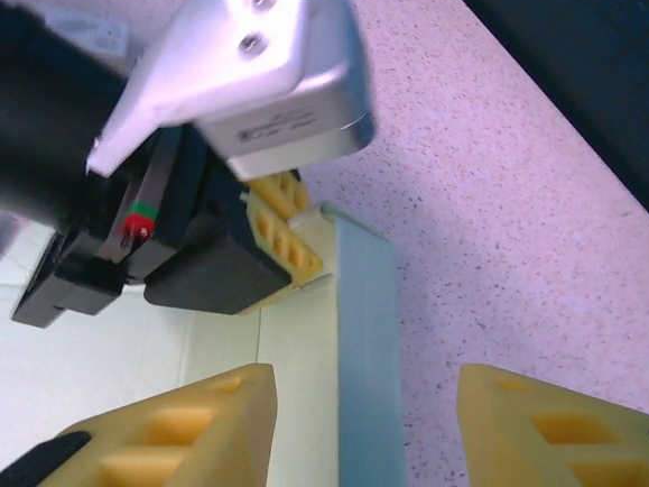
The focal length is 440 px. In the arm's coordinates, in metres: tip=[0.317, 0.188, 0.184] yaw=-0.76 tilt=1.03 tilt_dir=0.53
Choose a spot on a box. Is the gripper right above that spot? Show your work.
Box: at (364, 308)
Spot straight below the gripper: (231, 434)
Offset right in the image ≈ 0.023 m
Offset up in the image ≈ 0.035 m
Image right, in the arm's axes = (cos(yaw), sin(yaw)) = (cos(-0.76), sin(-0.76)) = (0.725, -0.689)
Image up, in the arm's axes = (-sin(yaw), cos(yaw)) = (0.689, 0.725)
Move = offset right * image right + offset up * image up = 0.023 * (0.725, -0.689) + 0.035 * (0.689, 0.725) = (0.041, 0.010) m
Target = tip + move = (0.317, 0.188) + (0.041, 0.010) = (0.358, 0.198) m
Length of the move = sqrt(0.041^2 + 0.010^2) = 0.042 m
Lined up (within 0.02 m)? 0.042 >= 0.02, so no
